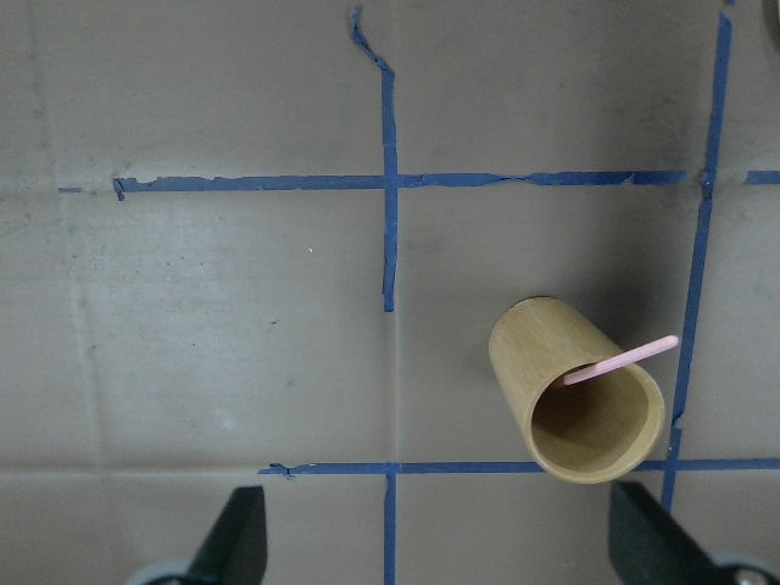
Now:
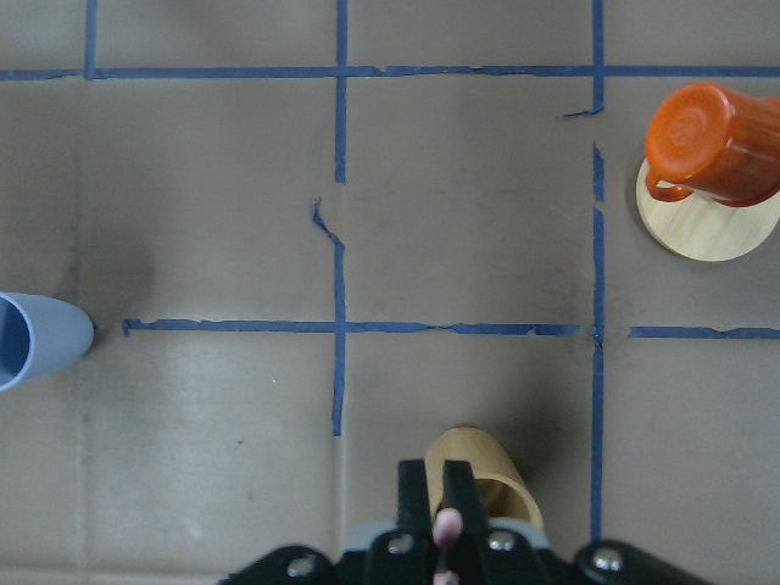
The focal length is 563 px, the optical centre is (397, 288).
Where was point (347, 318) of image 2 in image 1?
[400, 170]
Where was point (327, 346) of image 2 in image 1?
[374, 206]
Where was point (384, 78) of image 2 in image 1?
out of view
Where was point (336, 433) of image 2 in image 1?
[388, 308]
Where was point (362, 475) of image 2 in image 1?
[420, 355]
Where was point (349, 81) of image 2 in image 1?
out of view
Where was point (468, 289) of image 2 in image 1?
[552, 128]
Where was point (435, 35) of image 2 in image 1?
out of view
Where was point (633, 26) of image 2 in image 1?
out of view
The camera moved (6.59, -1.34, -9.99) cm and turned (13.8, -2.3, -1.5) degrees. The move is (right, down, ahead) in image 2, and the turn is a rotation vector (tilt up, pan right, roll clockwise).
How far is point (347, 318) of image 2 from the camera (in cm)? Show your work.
Same point in image 1: (400, 170)
Lens distortion: small
Without the rotation = (400, 170) rotated by (-13.8, 2.3, 1.5) degrees = (424, 308)
Parallax in x = 424 - 347 = 77 px
Pixels from centre = 424 - 397 = 27 px
Depth = (focal length * move right - pixels from centre * move ahead) / parallax = (563 * 6.59 - 27 * (-9.99)) / 77 = (3710.17 - (-269.73)) / 77 = 3979.9 / 77 = 51.7 cm
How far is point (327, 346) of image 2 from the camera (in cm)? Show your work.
Same point in image 1: (374, 206)
Lens distortion: small
Without the rotation = (374, 206) rotated by (-13.8, 2.3, 1.5) degrees = (397, 342)
Parallax in x = 397 - 327 = 70 px
Pixels from centre = 397 - 397 = 0 px
Depth = (focal length * move right - pixels from centre * move ahead) / parallax = (563 * 6.59 - 0 * (-9.99)) / 70 = (3710.17 - 0) / 70 = 3710.17 / 70 = 53.0 cm
